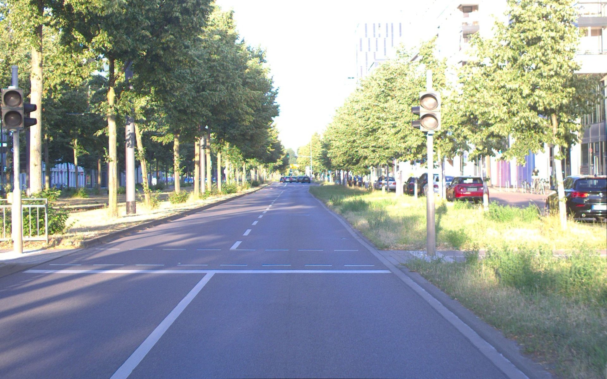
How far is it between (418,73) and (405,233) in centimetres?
2895

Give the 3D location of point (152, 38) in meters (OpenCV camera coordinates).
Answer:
(-4.46, -4.40, 32.55)

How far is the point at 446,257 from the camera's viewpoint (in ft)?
67.0

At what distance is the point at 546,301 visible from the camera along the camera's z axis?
38.0ft

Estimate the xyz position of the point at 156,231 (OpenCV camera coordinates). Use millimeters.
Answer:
(-3977, 1248, 29821)

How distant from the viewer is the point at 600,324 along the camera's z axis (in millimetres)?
9695

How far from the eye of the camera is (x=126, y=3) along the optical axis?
72.7 feet

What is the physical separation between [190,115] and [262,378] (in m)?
45.0

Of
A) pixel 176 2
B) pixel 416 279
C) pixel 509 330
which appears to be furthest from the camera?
pixel 176 2

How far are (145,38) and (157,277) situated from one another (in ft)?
56.4

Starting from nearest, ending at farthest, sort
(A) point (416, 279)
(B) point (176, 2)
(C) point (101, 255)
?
(A) point (416, 279) → (C) point (101, 255) → (B) point (176, 2)

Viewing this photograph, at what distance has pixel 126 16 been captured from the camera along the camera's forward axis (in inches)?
895

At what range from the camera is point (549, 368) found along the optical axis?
827cm

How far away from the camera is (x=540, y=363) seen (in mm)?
8432

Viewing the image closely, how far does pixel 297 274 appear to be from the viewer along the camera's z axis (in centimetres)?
1704

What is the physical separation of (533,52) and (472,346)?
53.3 feet

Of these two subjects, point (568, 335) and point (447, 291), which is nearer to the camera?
point (568, 335)

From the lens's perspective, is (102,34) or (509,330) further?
(102,34)

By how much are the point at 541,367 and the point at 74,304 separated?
6480mm

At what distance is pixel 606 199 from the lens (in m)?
30.0

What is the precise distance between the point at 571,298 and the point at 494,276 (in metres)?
1.85

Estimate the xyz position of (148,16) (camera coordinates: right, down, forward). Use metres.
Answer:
(-3.80, -4.17, 26.87)
